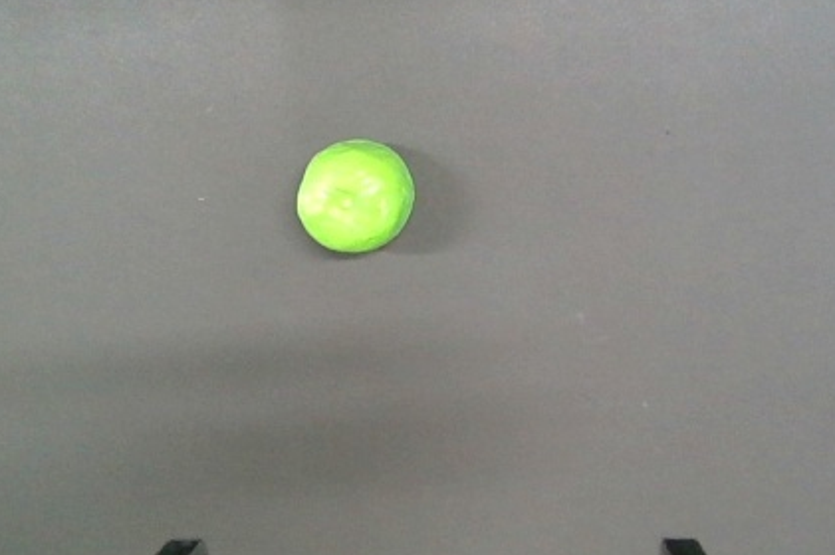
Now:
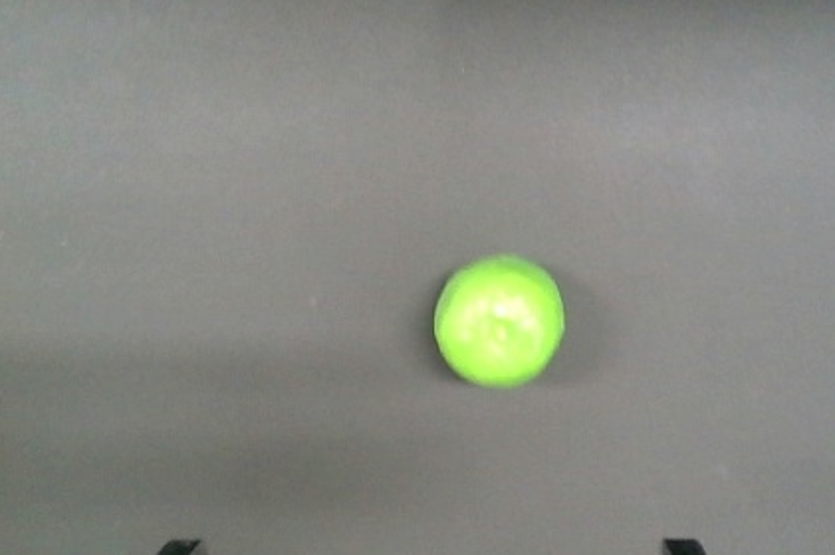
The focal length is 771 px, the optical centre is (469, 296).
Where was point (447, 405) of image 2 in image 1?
[328, 281]
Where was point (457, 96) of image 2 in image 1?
[299, 0]
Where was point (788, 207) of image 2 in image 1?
[609, 71]
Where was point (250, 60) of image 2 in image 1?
out of view
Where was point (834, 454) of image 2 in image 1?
[678, 295]
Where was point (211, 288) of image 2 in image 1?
[110, 197]
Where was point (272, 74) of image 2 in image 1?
out of view
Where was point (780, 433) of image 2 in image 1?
[627, 279]
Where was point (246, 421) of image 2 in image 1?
[157, 312]
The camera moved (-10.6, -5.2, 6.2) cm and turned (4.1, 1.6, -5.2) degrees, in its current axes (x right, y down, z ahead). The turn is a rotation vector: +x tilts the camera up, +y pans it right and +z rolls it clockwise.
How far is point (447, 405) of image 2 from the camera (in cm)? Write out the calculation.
Same point in image 1: (328, 281)
Lens distortion: small
Without the rotation = (328, 281) rotated by (-4.1, -1.6, 5.2) degrees = (305, 322)
Parallax in x = 305 − 447 = -142 px
Pixels from centre = 305 − 469 = -164 px
Depth = (focal length × move right − pixels from centre × move ahead) / parallax = (771 × (-10.6) − (-164) × 6.2) / (-142) = (-8172.6 − (-1016.8)) / (-142) = -7155.8 / (-142) = 50.4 cm
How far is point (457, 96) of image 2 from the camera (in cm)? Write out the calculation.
Same point in image 1: (299, 0)
Lens distortion: small
Without the rotation = (299, 0) rotated by (-4.1, -1.6, 5.2) degrees = (305, 45)
Parallax in x = 305 − 457 = -152 px
Pixels from centre = 305 − 469 = -164 px
Depth = (focal length × move right − pixels from centre × move ahead) / parallax = (771 × (-10.6) − (-164) × 6.2) / (-152) = (-8172.6 − (-1016.8)) / (-152) = -7155.8 / (-152) = 47.1 cm
